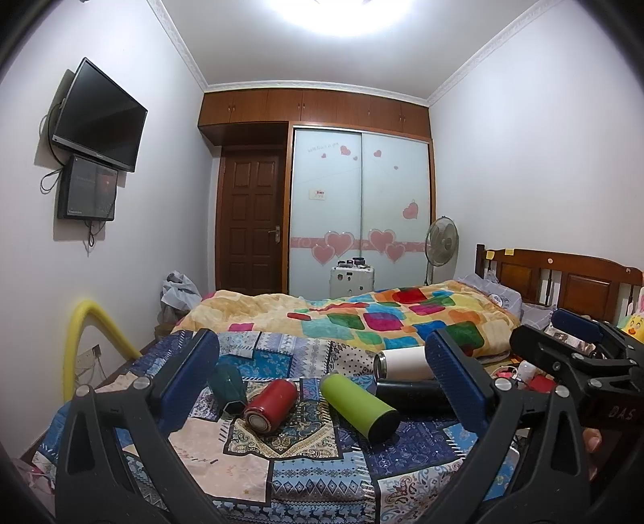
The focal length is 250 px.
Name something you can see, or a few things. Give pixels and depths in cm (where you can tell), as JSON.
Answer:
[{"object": "yellow foam tube", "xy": [71, 336]}, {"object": "black cup", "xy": [412, 395], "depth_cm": 36.9}, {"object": "red cup", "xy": [271, 405], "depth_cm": 34.1}, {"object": "dark green faceted cup", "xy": [228, 387], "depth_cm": 38.1}, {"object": "white cup", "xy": [402, 364], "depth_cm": 46.5}, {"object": "patchwork cloth", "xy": [257, 467], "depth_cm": 23.5}]

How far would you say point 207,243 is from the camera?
2.81m

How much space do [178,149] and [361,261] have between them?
6.473ft

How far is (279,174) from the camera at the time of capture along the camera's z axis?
9.357 ft

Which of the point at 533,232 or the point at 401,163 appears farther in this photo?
the point at 401,163

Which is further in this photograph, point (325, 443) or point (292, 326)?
point (292, 326)

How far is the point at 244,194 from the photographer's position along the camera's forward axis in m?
2.85

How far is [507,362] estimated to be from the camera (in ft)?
2.59

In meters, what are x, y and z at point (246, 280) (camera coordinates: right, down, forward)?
(-0.924, 0.257, 2.924)

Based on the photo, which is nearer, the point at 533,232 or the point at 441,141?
the point at 533,232

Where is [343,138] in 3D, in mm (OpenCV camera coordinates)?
(218, -1232, 2305)

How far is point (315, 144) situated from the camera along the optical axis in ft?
7.52

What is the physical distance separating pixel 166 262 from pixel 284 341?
160.5 cm

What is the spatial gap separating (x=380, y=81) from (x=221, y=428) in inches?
112.34

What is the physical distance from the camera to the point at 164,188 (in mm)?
1681

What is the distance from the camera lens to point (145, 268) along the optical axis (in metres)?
1.44

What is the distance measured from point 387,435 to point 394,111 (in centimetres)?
282.8

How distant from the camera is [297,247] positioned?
236.9 cm
